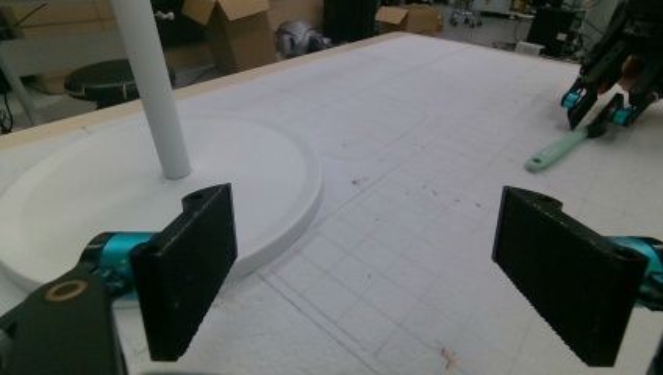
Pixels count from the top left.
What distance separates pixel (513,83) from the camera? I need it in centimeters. 45.9 cm
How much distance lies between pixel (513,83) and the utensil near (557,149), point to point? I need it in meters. 0.201 m
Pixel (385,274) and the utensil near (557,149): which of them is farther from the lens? the utensil near (557,149)
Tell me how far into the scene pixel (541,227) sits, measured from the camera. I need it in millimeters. 80 mm
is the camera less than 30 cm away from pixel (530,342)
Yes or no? yes
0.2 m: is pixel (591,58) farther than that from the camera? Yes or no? yes
